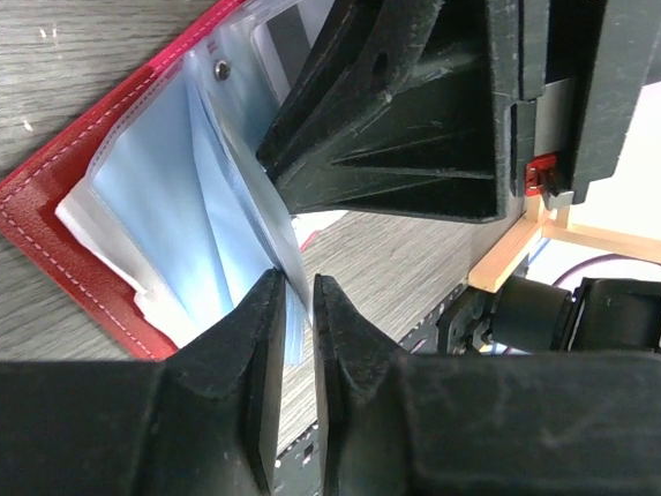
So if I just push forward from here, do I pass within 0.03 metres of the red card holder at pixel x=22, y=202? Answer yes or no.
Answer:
no
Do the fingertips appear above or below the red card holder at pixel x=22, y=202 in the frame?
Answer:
below
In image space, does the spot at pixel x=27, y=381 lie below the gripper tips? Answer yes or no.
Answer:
yes
